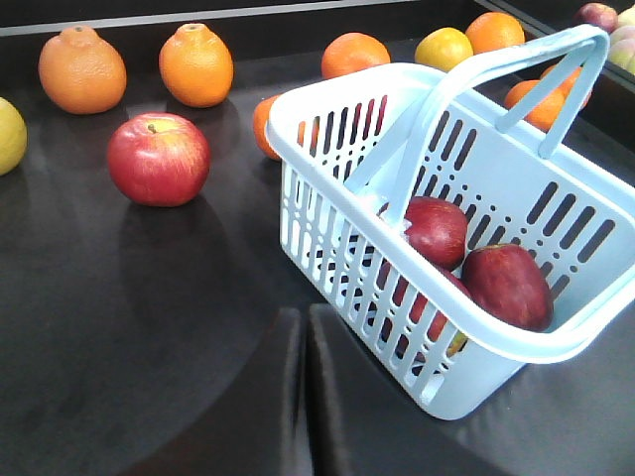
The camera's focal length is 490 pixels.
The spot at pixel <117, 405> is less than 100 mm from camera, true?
No.
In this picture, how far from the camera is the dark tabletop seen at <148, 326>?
404 mm or so.
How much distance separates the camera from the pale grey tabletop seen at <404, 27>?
This photo doesn't show any pale grey tabletop.
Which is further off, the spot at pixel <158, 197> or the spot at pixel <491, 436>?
I think the spot at pixel <158, 197>.
